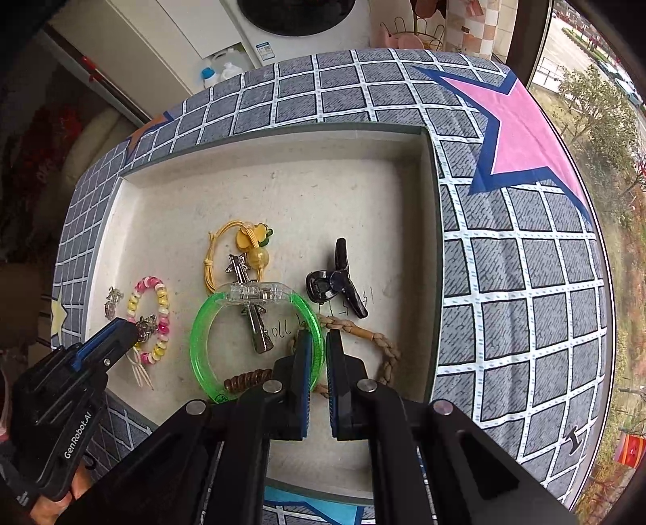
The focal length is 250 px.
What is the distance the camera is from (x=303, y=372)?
0.09m

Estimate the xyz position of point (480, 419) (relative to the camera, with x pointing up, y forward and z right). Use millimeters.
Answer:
(-86, 107, 99)

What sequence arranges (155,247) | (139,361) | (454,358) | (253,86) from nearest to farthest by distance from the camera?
(454,358) → (139,361) → (155,247) → (253,86)

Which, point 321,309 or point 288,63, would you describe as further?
point 288,63

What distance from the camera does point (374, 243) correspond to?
14.3cm

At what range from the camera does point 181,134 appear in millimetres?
223

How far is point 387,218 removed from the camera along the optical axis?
0.14 metres

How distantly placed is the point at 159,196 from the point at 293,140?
0.15 meters

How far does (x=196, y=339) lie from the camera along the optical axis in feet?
0.42

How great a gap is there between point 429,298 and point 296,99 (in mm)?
205

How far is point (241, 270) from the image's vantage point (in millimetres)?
150

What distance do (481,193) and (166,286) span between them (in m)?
0.24

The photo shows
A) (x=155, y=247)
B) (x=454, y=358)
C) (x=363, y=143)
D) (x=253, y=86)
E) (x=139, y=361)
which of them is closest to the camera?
(x=454, y=358)

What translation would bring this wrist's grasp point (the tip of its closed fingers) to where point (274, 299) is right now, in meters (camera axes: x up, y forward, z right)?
(0.024, 0.001, -0.023)

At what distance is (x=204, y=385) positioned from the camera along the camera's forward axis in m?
0.12

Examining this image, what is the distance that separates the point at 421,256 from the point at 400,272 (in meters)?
0.02

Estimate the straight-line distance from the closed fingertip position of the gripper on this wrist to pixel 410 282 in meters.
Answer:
0.06

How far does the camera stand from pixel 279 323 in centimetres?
14.6

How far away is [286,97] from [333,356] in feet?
0.75

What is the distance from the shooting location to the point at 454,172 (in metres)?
0.14

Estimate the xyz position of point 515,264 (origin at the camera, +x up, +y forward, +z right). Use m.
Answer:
(0.007, 0.120, 0.126)

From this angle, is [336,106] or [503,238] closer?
[503,238]

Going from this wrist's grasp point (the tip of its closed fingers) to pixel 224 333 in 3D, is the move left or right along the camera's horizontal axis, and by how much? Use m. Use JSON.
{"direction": "left", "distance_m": 0.062}

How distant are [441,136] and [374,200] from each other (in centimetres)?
8.2

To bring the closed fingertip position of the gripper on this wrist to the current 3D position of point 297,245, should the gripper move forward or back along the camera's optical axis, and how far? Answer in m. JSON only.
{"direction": "forward", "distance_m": 0.024}

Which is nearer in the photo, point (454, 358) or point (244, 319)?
point (454, 358)

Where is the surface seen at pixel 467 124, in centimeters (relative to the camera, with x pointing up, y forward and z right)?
(12.2, 14.5, 12.2)
